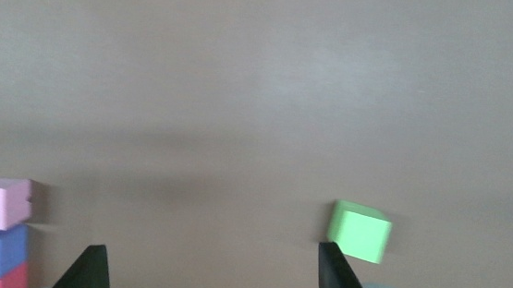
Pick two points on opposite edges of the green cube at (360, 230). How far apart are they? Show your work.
True span ≈ 7.8 cm
Edges: (331, 222), (387, 239)
Apparent span = √((387 − 331)² + (239 − 222)²) = 59 px
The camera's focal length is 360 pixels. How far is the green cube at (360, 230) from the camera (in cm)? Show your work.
Depth = focal length × true span ÷ apparent span = 360 × 7.8 ÷ 59 = 47.6 cm
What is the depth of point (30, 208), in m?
0.561
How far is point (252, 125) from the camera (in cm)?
53.8
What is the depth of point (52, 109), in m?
0.550
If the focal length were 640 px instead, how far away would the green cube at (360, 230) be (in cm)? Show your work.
Depth = focal length × true span ÷ apparent span = 640 × 7.8 ÷ 59 = 84.6 cm
